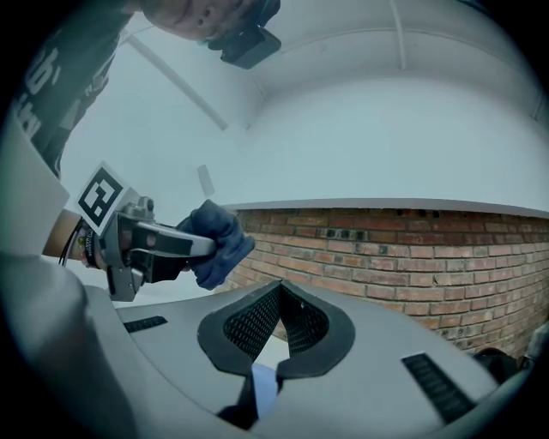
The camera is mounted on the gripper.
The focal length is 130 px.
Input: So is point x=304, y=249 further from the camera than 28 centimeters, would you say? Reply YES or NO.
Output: YES
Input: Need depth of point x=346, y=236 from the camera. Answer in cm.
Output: Roughly 55.2 centimeters from the viewpoint.
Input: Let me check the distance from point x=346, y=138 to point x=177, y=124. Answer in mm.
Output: Close to 1162 millimeters.
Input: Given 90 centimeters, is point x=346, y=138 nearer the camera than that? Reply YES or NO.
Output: YES
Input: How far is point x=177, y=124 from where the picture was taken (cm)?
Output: I'd estimate 71.5 centimeters.
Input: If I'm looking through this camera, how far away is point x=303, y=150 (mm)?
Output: Somewhere near 672 millimeters.
